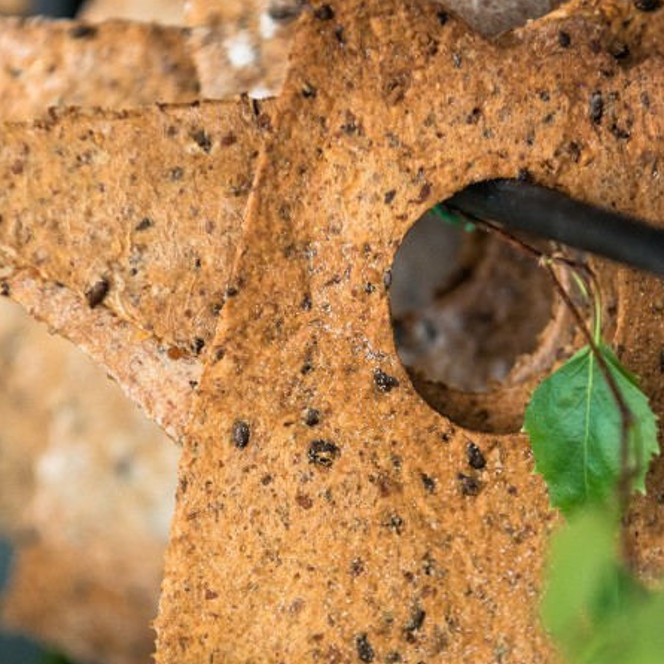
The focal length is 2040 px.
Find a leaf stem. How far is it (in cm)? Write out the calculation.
Pixel: (590, 335)
Endpoints: (456, 207), (629, 560)
Span in the image = √((629 - 456)² + (560 - 207)²) = 393 px
Physical span ≈ 4.3 cm
Depth = focal length × physical span / span in the image = 2040 × 4.3 / 393 = 22.3 cm
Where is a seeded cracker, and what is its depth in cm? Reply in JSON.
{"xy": [393, 480], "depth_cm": 22.3}
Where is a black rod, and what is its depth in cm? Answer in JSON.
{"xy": [649, 249], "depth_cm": 20.2}
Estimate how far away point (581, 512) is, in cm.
21.3
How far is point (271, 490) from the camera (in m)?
0.222
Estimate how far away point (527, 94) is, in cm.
22.2
